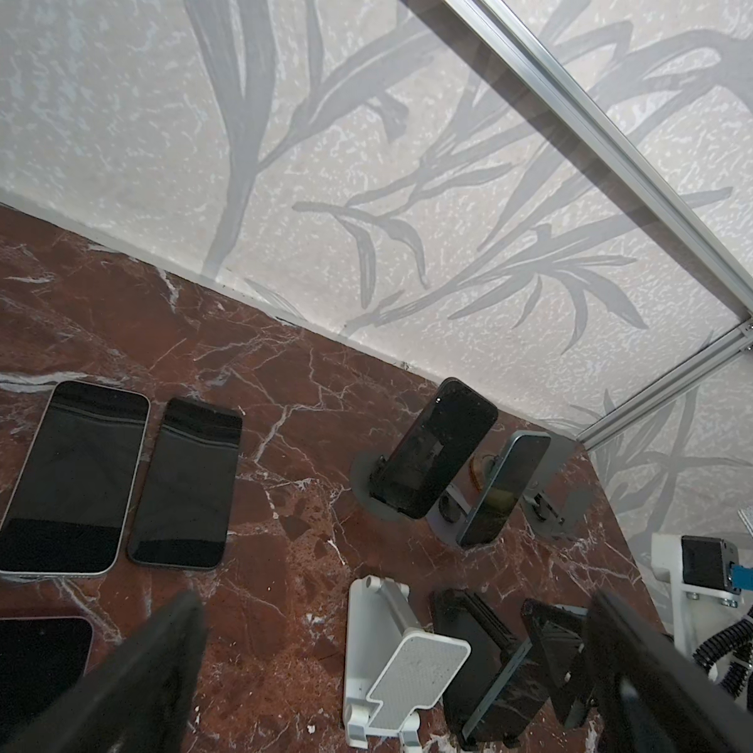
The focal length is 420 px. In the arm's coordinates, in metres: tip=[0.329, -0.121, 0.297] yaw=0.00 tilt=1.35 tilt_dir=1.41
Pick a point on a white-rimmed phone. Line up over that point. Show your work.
White-rimmed phone: pixel (517, 461)
Where the gripper would land: below the image
Error right in the image ≈ 0.269 m
Error up in the image ≈ 0.244 m
Image right, in the arm's axes = (cos(yaw), sin(yaw)) = (cos(0.00), sin(0.00)) = (1.000, 0.000)
Image up, in the arm's axes = (-sin(yaw), cos(yaw)) = (0.000, 1.000)
Move = error right × image right + error up × image up = 0.269 × (1.000, 0.000) + 0.244 × (0.000, 1.000) = (0.269, 0.244) m
Target = tip + move = (0.329, -0.121) + (0.269, 0.244) = (0.598, 0.123) m
Length of the move = √(0.269² + 0.244²) = 0.363 m
Already lined up (within 0.02 m)? 0.363 ≥ 0.02, so no
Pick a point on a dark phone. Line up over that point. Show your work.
Dark phone: pixel (182, 519)
Where the gripper would land: below the image
Error right in the image ≈ -0.017 m
Error up in the image ≈ 0.152 m
Image right, in the arm's axes = (cos(yaw), sin(yaw)) = (cos(0.00), sin(0.00)) = (1.000, 0.000)
Image up, in the arm's axes = (-sin(yaw), cos(yaw)) = (0.000, 1.000)
Move = error right × image right + error up × image up = -0.017 × (1.000, 0.000) + 0.152 × (0.000, 1.000) = (-0.017, 0.152) m
Target = tip + move = (0.329, -0.121) + (-0.017, 0.152) = (0.312, 0.031) m
Length of the move = √((-0.017)² + 0.152²) = 0.153 m
Already lined up (within 0.02 m)? 0.153 ≥ 0.02, so no
